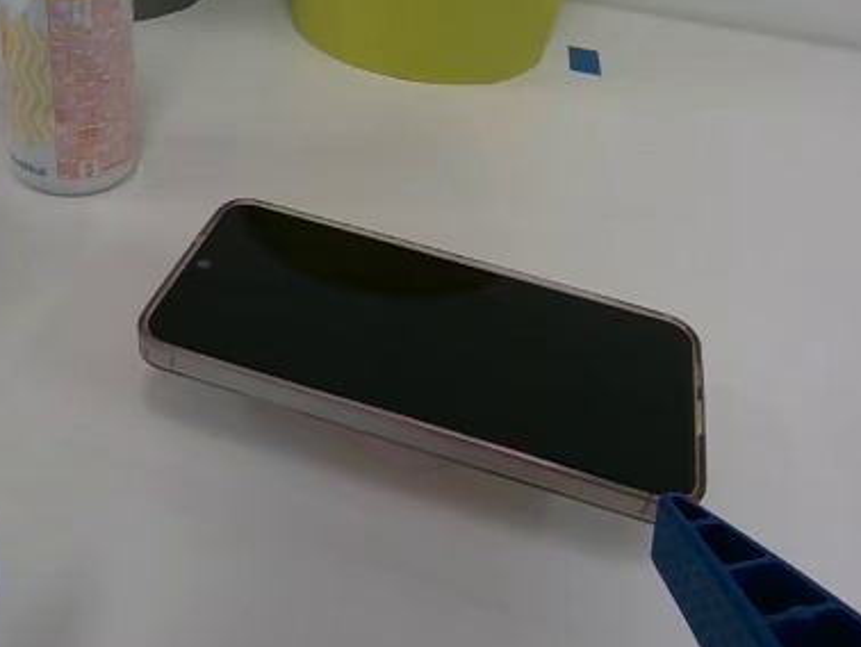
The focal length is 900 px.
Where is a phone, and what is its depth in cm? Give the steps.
Position in the image: (554, 388)
Endpoints: (175, 269), (704, 433)
Size in the image = √((704 − 175)² + (433 − 269)²) = 554 px
Physical size ≈ 16.2 cm
Distance = focal length × physical size / size in the image = 900 × 16.2 / 554 = 26.3 cm
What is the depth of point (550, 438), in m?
0.24
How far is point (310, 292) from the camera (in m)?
0.28
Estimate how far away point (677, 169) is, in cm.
45.2
